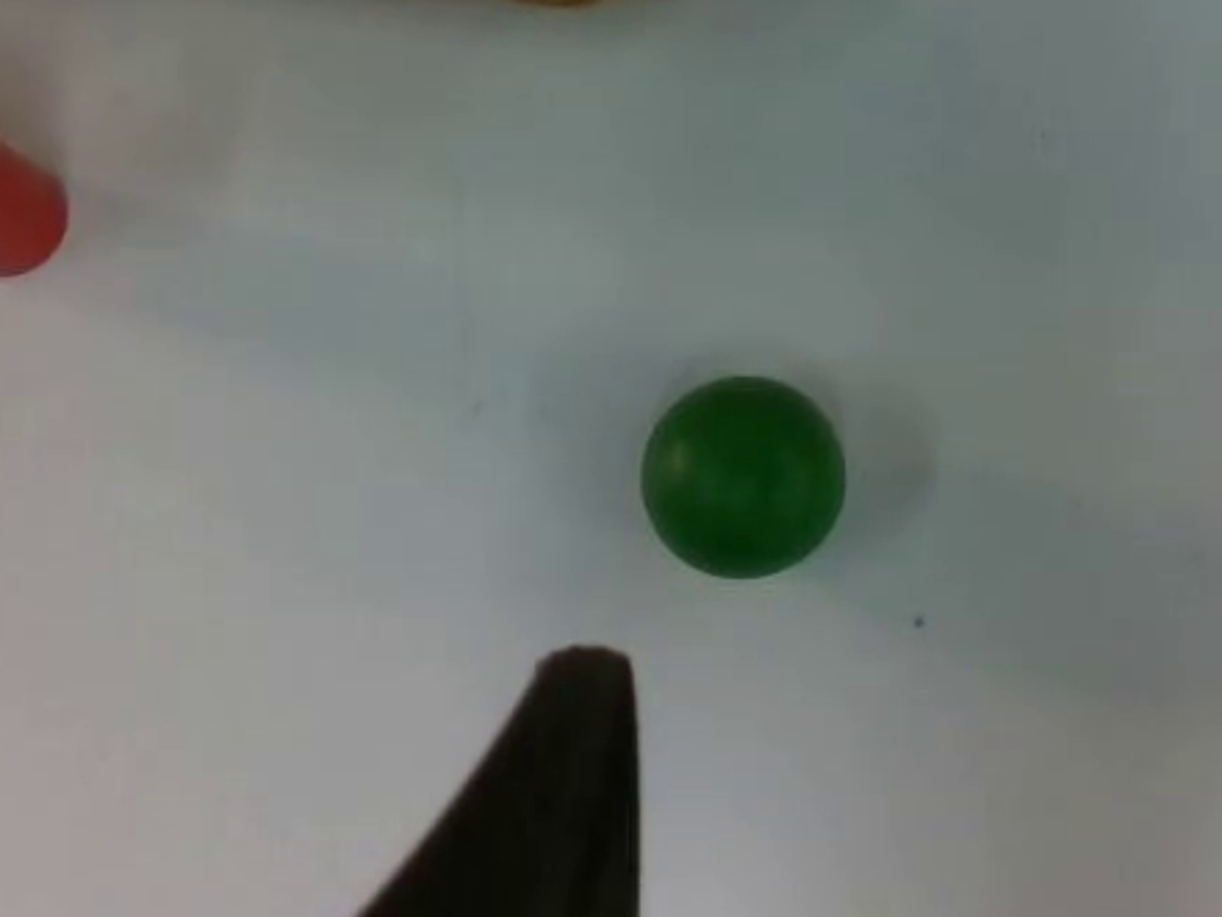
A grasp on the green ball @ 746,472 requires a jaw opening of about 4 cm.
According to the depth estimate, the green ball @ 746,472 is 35 cm from the camera.
